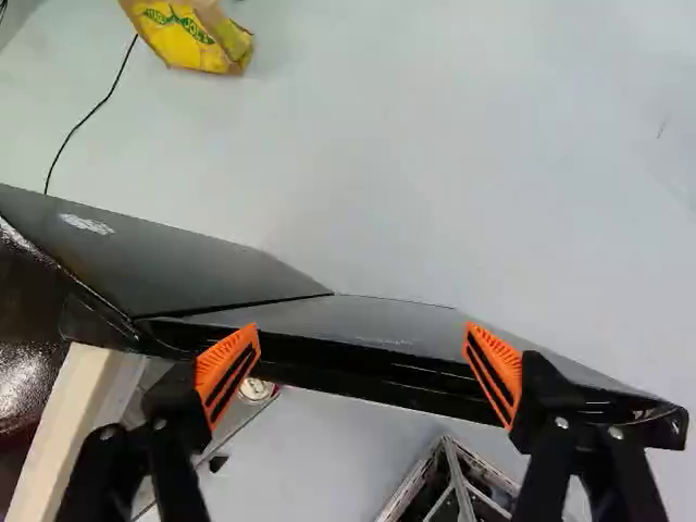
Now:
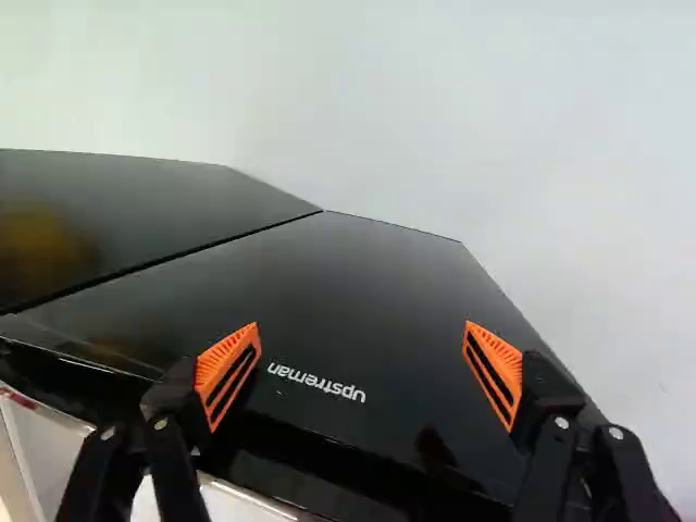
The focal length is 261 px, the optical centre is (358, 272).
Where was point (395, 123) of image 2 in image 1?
[399, 234]
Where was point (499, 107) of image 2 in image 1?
[478, 231]
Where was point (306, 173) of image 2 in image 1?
[324, 262]
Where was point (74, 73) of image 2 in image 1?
[151, 166]
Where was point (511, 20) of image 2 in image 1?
[483, 178]
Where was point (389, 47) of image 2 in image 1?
[398, 185]
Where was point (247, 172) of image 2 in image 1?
[274, 256]
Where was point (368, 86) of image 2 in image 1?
[381, 207]
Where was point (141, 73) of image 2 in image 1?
[209, 176]
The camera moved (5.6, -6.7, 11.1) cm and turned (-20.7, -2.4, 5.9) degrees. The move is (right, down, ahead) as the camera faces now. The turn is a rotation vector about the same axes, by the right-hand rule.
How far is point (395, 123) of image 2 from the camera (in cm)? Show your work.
Same point in image 1: (399, 234)
Lens distortion: small
Corrected for the turn = (399, 234) rotated by (20.7, 2.4, -5.9) degrees = (407, 121)
Disparity in x = 407 - 395 = 12 px
Pixels from centre = 407 - 358 = 49 px
Depth = (focal length × move right - pixels from centre × move ahead) / disparity = (261 × 5.6 - 49 × 11.1) / 12 = (1461.6 - 543.9) / 12 = 917.7 / 12 = 76.5 cm
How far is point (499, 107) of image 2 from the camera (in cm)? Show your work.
Same point in image 1: (478, 231)
Lens distortion: small
Corrected for the turn = (478, 231) rotated by (20.7, 2.4, -5.9) degrees = (500, 105)
Disparity in y = 105 - 107 = -2 px, too small to triangulate
Depth ≈ 71.4 cm
